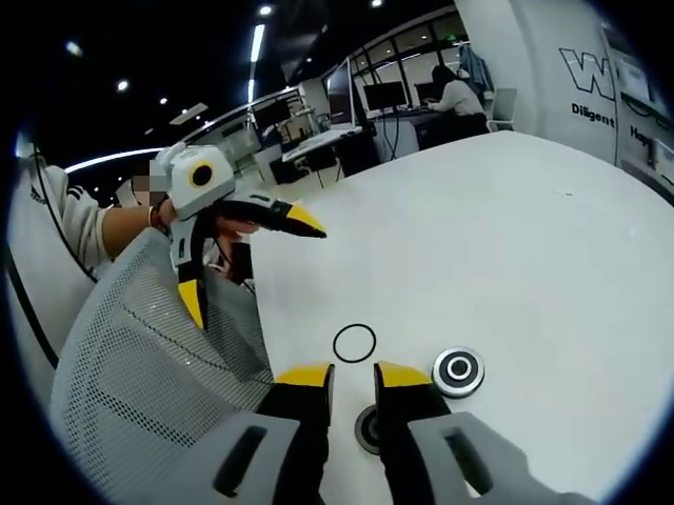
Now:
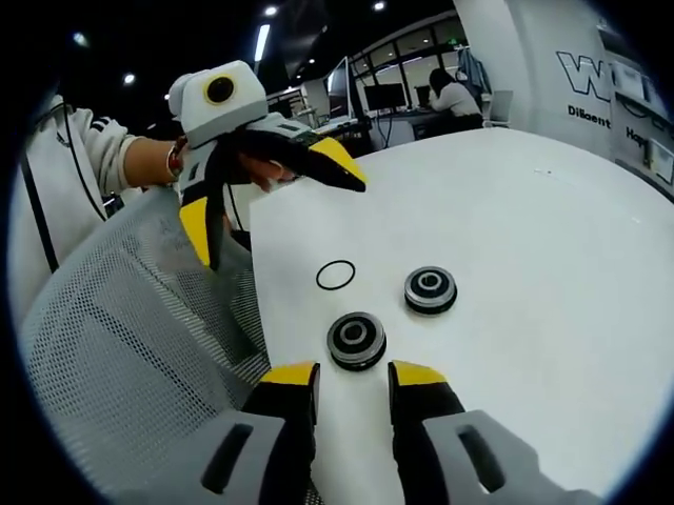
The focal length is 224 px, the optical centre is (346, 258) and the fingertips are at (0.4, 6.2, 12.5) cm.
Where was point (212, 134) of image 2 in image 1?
[195, 209]
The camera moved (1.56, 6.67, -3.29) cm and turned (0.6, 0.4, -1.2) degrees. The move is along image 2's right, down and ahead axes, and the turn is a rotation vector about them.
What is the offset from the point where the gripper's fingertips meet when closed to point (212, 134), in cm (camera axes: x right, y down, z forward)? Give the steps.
Same point in image 1: (195, 209)
Lens distortion: too large to triangulate
Estimated depth ≈ 14.1 cm
Right of the camera ≈ -11.2 cm
Down from the camera ≈ -10.5 cm
Offset = (right, down, depth) − fingertips = (-11.2, -10.5, 14.1) − (0.4, 6.2, 12.5) = (-11.6, -16.7, 1.6) cm
Between the fingers? no
